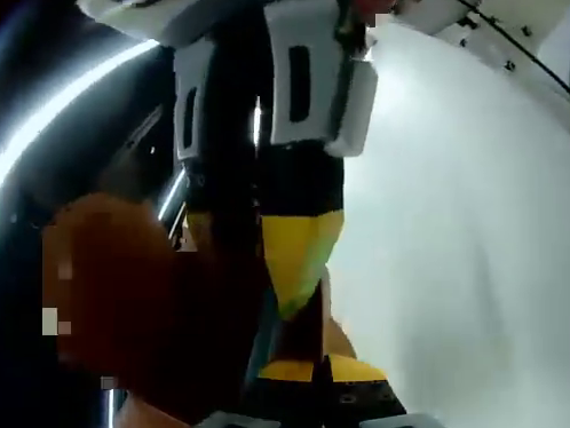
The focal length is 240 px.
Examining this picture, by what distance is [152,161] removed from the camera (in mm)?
3618

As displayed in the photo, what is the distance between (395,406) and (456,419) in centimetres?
10.8

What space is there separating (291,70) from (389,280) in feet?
0.698

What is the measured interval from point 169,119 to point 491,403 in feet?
15.295

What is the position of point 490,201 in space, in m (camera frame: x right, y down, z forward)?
(0.144, -0.014, 0.126)

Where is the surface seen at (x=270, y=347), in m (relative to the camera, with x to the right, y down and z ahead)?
(-0.007, 0.054, 0.088)

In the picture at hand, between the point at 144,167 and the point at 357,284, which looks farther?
the point at 144,167

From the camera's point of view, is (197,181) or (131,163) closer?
(197,181)

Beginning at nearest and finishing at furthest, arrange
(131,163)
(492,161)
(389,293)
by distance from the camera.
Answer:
(492,161), (389,293), (131,163)

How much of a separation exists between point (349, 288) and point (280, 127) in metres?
0.262

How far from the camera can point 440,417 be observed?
3.74 inches

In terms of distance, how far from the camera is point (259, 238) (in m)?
0.107

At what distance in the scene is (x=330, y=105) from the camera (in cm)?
6.4

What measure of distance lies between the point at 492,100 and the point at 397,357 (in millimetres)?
245

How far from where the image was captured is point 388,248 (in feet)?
0.774

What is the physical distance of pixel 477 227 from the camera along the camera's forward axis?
0.437 feet

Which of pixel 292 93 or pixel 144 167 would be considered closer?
pixel 292 93

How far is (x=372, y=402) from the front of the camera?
5.7 cm

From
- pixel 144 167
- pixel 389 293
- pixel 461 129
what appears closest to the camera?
pixel 461 129

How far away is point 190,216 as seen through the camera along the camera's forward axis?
108mm

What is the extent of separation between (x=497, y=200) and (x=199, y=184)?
18.4cm

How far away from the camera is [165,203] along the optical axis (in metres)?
4.322

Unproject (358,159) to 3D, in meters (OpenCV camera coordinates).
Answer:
(0.120, -0.092, 0.382)
